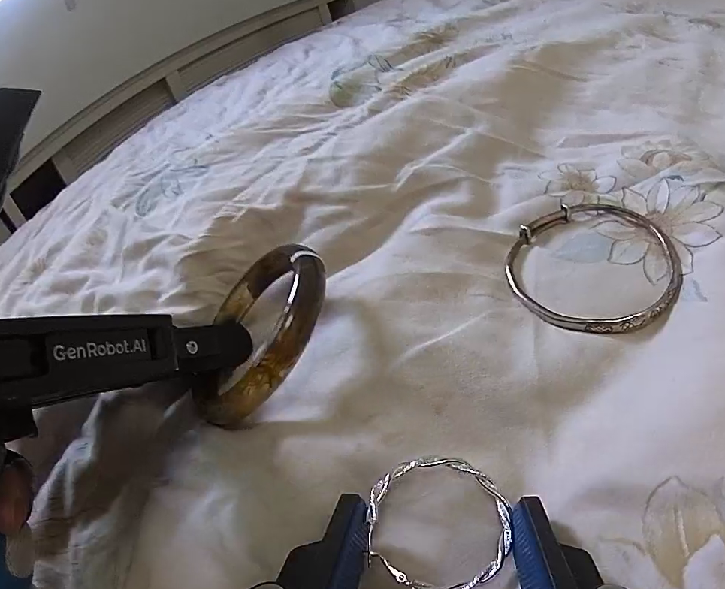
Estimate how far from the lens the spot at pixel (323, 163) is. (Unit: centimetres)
24.2 cm
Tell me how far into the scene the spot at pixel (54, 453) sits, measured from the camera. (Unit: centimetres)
17.8 cm
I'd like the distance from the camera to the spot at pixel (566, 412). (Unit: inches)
5.0 in
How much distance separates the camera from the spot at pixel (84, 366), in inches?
4.0 in
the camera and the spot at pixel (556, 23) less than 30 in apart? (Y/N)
Y
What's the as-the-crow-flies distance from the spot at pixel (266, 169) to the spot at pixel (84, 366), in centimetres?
23.2 cm
